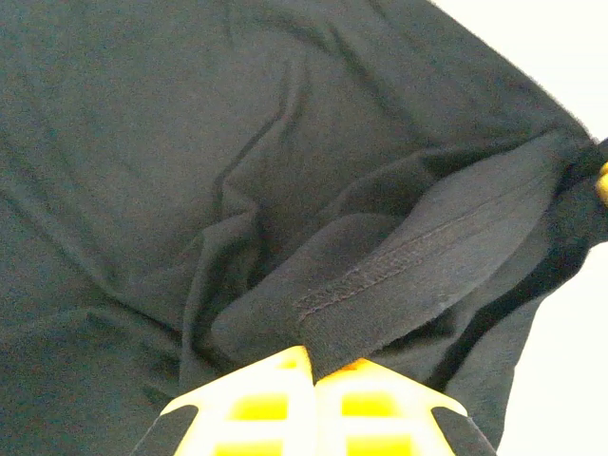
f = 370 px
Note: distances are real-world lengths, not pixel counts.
Straight-line distance, the spot at pixel x=27, y=439 to the spot at pixel x=415, y=144: 297 mm.
The estimated depth of the spot at pixel x=514, y=120 from the camera is 274 mm.
The spot at pixel x=84, y=131 sits 252 mm from the camera.
Along the camera's viewing axis, the spot at pixel x=388, y=165 is 253 mm out.
